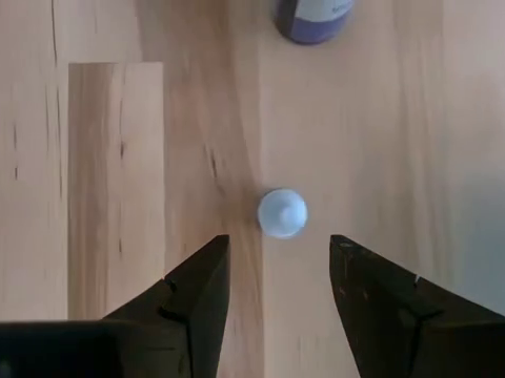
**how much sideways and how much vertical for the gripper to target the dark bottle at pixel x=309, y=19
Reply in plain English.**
14 millimetres right and 73 millimetres up in the end effector's frame.

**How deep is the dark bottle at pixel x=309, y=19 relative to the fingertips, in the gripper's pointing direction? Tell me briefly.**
Roughly 60 millimetres ahead of the tips.

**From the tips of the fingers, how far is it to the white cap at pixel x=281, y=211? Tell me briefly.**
My estimate: 24 millimetres.

